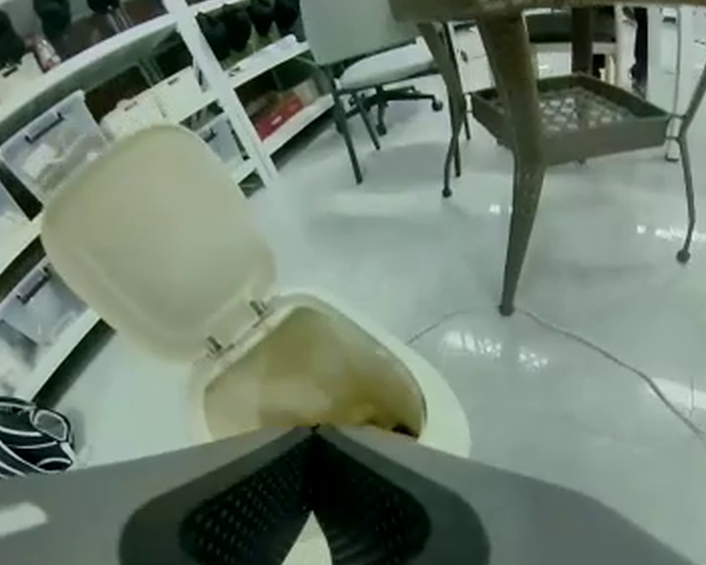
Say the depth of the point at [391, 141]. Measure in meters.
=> 1.521 meters
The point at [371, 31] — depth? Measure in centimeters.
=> 75.0 centimeters
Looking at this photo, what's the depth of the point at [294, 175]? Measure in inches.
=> 63.9 inches
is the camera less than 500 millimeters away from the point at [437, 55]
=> No
